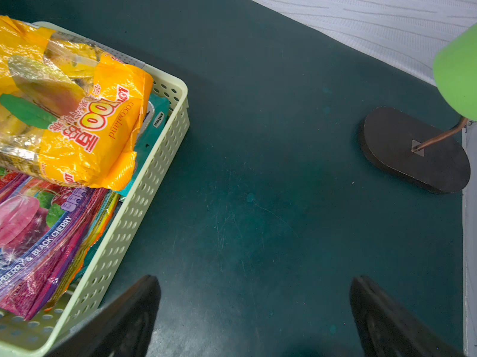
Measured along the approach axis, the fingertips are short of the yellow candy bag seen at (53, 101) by 0.148m.
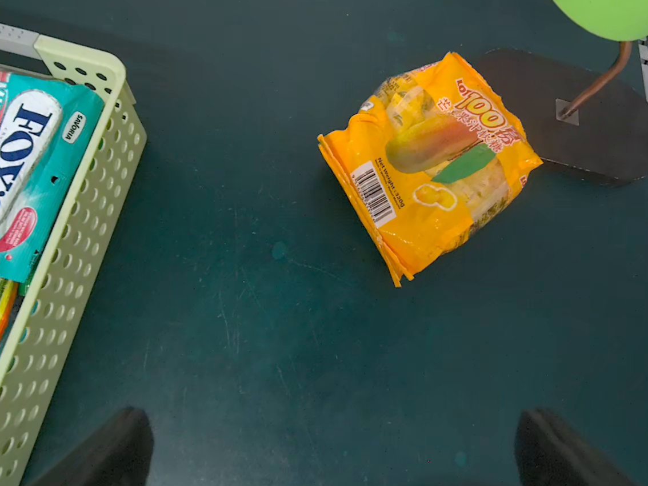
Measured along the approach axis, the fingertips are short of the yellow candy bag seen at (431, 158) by 0.256m.
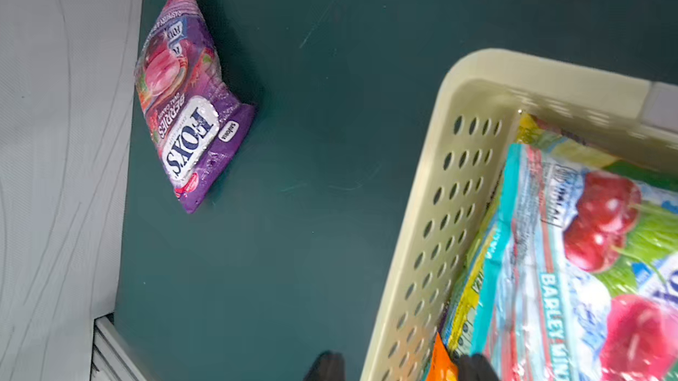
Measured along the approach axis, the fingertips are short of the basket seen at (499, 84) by 0.070m.
